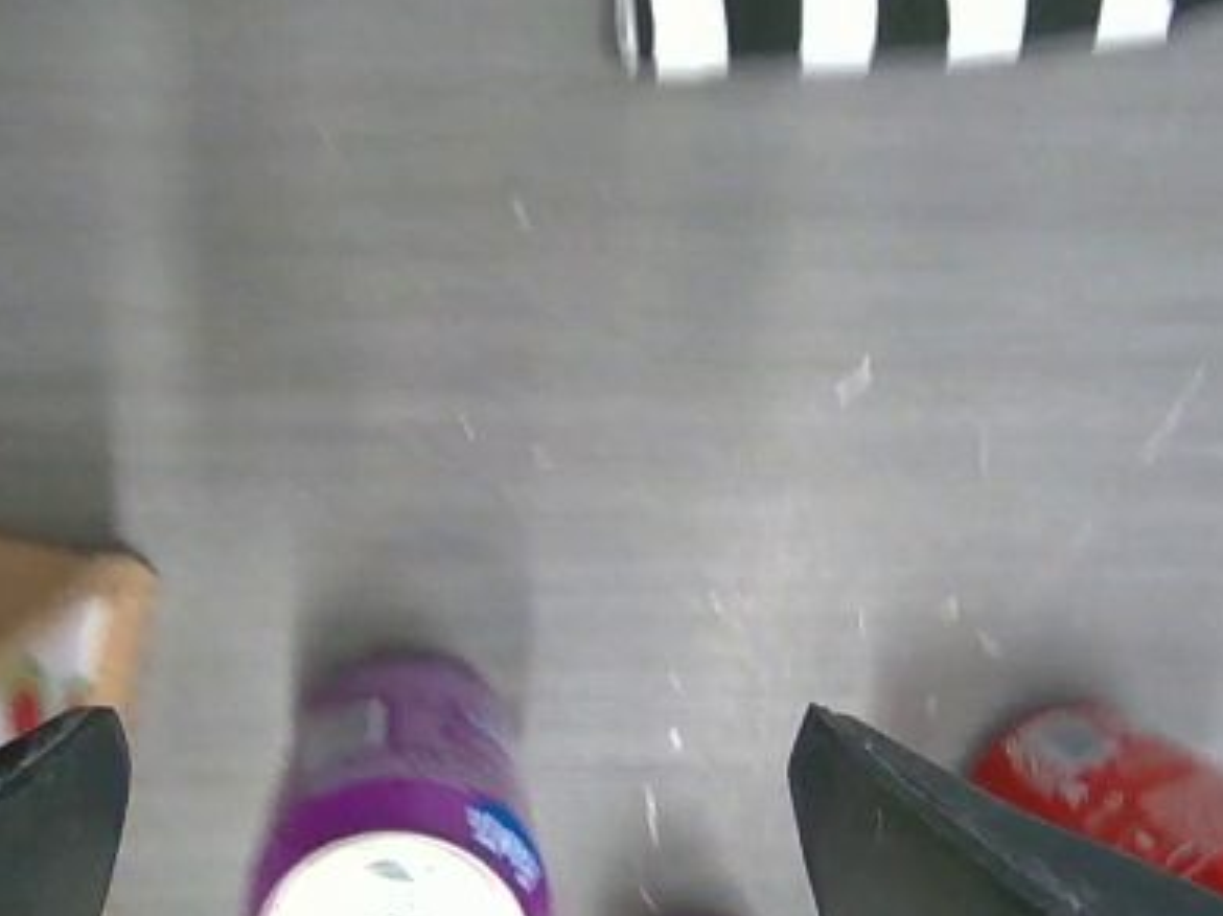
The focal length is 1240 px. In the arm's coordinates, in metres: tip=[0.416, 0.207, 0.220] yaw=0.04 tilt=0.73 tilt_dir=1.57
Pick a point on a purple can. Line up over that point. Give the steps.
Purple can: at (402, 898)
Spot straight below the gripper: (441, 557)
Offset right in the image: about -0.008 m
Offset up in the image: about -0.056 m
Image right, in the arm's axes = (cos(yaw), sin(yaw)) = (cos(0.04), sin(0.04)) = (0.999, 0.040)
Image up, in the arm's axes = (-sin(yaw), cos(yaw)) = (-0.040, 0.999)
Move = offset right * image right + offset up * image up = -0.008 * (0.999, 0.040) + (-0.056) * (-0.040, 0.999) = (-0.006, -0.056) m
Goal = tip + move = (0.416, 0.207) + (-0.006, -0.056) = (0.410, 0.151) m
Length of the move = sqrt((-0.006)^2 + (-0.056)^2) = 0.056 m
Lined up already (within 0.02 m)? 0.056 >= 0.02, so no
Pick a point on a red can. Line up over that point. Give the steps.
Red can: at (1092, 773)
Spot straight below the gripper: (441, 557)
Offset right in the image: about 0.167 m
Offset up in the image: about -0.052 m
Image right, in the arm's axes = (cos(yaw), sin(yaw)) = (cos(0.04), sin(0.04)) = (0.999, 0.040)
Image up, in the arm's axes = (-sin(yaw), cos(yaw)) = (-0.040, 0.999)
Move = offset right * image right + offset up * image up = 0.167 * (0.999, 0.040) + (-0.052) * (-0.040, 0.999) = (0.169, -0.045) m
Goal = tip + move = (0.416, 0.207) + (0.169, -0.045) = (0.585, 0.162) m
Length of the move = sqrt(0.169^2 + (-0.045)^2) = 0.175 m
Lined up already (within 0.02 m)? 0.175 >= 0.02, so no
